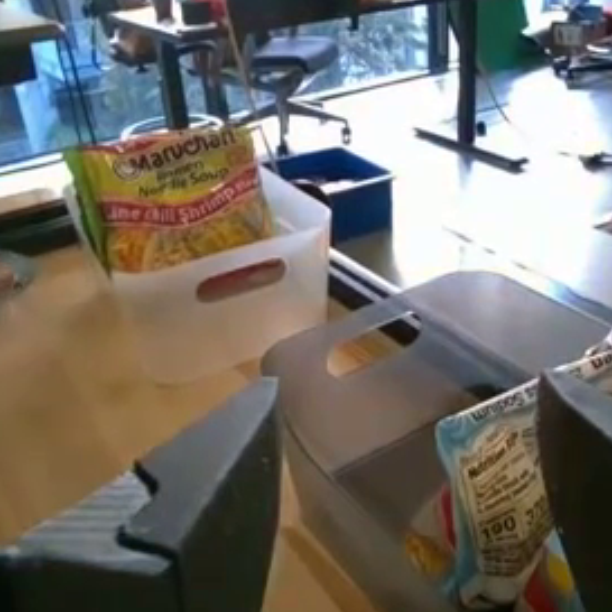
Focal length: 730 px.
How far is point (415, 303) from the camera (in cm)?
45.9
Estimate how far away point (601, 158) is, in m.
3.315
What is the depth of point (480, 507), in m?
0.226
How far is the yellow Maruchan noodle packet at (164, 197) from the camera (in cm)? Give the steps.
Physical size ~ 12.7 cm
Edges: (85, 217), (259, 175)
Size in pixels = sqrt((259 - 85)**2 + (217 - 175)**2) = 179 px
Distance from the camera = focal length * physical size / size in pixels = 730 * 12.7 / 179 = 51.8 cm
